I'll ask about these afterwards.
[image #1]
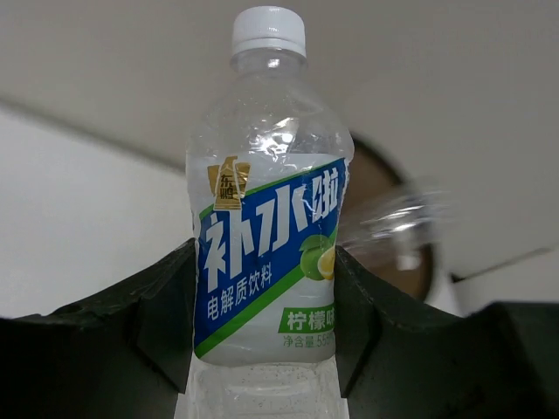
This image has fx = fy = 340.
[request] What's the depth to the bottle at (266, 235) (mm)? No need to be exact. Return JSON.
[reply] {"estimate_mm": 112}
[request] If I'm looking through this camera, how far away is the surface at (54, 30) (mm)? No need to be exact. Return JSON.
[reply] {"estimate_mm": 333}
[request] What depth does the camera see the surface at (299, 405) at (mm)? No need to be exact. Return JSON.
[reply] {"estimate_mm": 123}
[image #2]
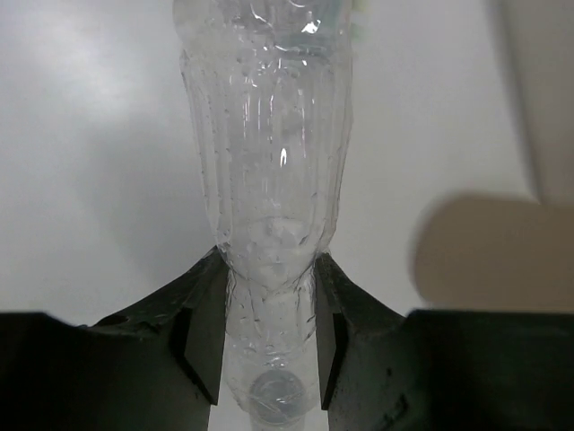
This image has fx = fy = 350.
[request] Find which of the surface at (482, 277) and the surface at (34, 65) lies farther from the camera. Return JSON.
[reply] {"estimate": "surface at (482, 277)"}
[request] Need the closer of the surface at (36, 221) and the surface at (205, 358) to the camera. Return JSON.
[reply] {"estimate": "surface at (205, 358)"}
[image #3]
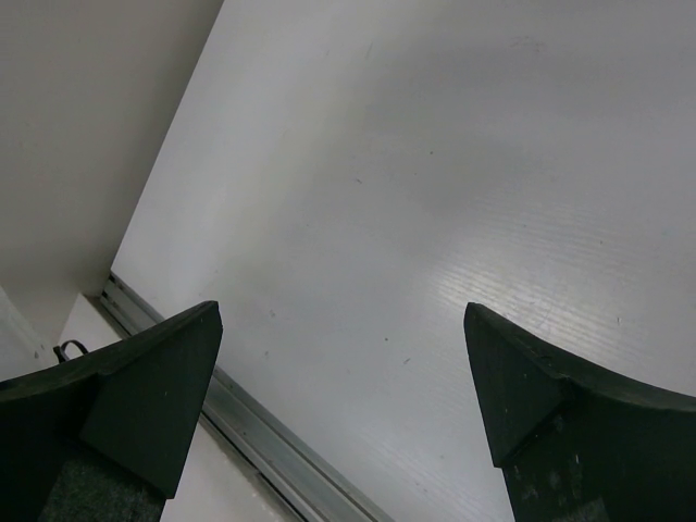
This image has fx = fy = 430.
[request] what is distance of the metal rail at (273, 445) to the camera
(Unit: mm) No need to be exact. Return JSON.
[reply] {"estimate_mm": 397}
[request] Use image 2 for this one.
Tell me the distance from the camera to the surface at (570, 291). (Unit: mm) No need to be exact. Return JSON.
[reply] {"estimate_mm": 618}
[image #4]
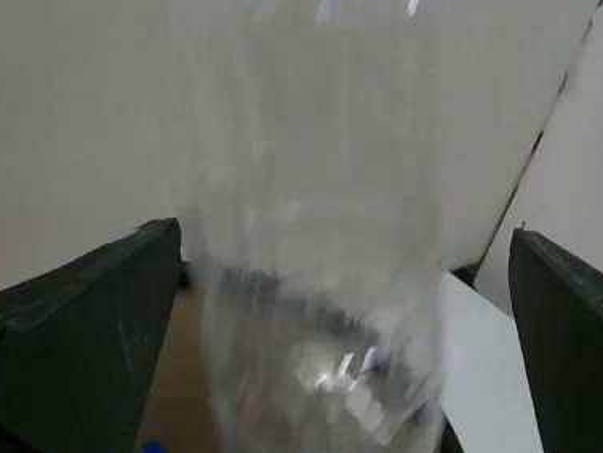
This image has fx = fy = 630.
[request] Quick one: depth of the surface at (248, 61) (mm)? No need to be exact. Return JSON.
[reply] {"estimate_mm": 348}
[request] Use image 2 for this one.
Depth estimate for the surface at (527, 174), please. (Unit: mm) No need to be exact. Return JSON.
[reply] {"estimate_mm": 500}
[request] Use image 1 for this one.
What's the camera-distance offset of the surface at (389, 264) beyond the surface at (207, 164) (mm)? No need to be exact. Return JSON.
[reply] {"estimate_mm": 250}
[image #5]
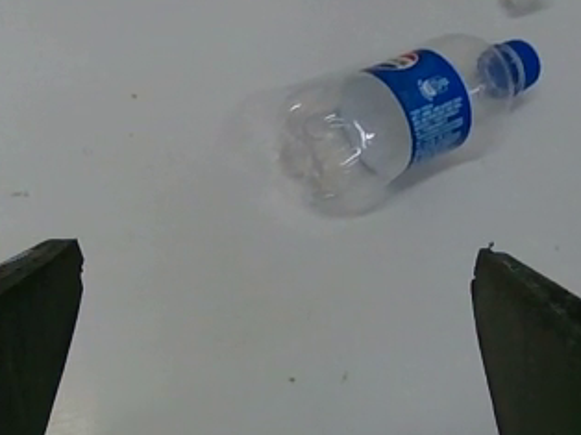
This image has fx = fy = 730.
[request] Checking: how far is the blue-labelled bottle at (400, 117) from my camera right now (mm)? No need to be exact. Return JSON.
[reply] {"estimate_mm": 351}
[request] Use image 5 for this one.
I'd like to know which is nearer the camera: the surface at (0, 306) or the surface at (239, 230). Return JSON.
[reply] {"estimate": "surface at (0, 306)"}
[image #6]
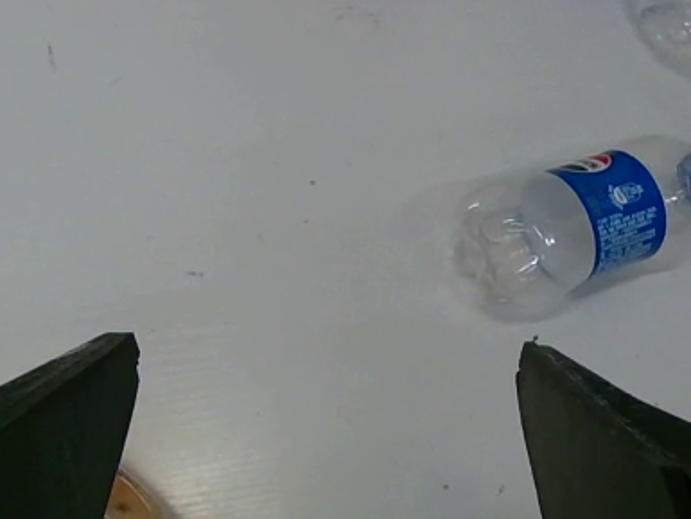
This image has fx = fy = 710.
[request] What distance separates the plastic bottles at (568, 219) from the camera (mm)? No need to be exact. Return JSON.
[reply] {"estimate_mm": 319}
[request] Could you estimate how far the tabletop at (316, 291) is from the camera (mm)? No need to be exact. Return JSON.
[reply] {"estimate_mm": 349}
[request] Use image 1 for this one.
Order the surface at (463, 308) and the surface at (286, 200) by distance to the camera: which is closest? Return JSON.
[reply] {"estimate": "surface at (286, 200)"}
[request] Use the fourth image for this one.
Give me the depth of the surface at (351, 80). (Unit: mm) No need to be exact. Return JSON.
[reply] {"estimate_mm": 413}
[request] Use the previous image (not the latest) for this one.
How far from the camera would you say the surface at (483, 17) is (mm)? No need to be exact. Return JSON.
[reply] {"estimate_mm": 457}
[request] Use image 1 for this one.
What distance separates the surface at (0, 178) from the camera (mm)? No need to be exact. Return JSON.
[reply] {"estimate_mm": 408}
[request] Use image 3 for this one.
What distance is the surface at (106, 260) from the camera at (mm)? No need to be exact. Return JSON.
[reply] {"estimate_mm": 718}
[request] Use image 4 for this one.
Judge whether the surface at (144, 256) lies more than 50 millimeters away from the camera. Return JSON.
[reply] {"estimate": true}
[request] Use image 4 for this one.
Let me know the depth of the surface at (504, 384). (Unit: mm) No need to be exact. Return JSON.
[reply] {"estimate_mm": 643}
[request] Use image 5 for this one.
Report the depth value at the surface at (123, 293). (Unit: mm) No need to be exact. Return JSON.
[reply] {"estimate_mm": 341}
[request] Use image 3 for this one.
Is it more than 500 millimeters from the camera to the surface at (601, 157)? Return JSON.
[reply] {"estimate": false}
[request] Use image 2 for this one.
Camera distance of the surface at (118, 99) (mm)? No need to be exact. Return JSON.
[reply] {"estimate_mm": 284}
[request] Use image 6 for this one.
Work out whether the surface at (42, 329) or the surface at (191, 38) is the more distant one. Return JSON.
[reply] {"estimate": "surface at (191, 38)"}
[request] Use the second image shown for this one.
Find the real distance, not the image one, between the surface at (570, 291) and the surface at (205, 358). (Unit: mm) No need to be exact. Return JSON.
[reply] {"estimate_mm": 743}
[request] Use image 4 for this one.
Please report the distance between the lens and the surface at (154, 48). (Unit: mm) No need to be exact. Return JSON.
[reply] {"estimate_mm": 302}
